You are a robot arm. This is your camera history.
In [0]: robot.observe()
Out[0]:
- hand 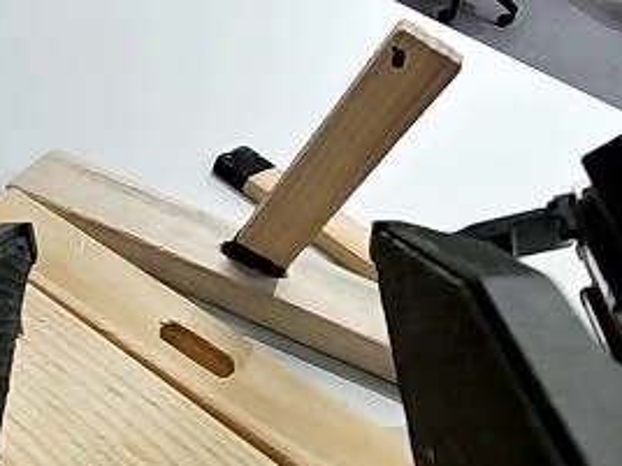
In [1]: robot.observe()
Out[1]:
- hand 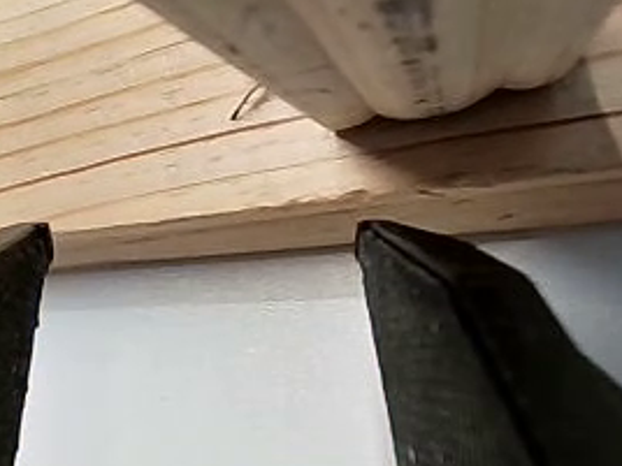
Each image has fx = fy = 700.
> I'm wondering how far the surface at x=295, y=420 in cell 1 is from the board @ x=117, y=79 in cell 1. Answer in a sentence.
It's about 80 millimetres.
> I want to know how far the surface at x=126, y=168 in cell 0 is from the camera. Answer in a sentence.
It's about 360 millimetres away.
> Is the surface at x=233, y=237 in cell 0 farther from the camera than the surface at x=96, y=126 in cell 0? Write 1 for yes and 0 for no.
0
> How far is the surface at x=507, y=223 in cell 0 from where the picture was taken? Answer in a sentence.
I'd say 343 millimetres.
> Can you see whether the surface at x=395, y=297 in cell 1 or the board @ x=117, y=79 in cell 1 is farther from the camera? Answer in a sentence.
That would be the board @ x=117, y=79 in cell 1.
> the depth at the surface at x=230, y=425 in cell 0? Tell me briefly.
Looks like 240 millimetres.
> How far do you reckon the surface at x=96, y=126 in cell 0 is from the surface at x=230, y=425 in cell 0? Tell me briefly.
206 millimetres or so.
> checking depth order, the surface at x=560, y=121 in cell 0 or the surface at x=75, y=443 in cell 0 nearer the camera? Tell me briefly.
The surface at x=75, y=443 in cell 0.
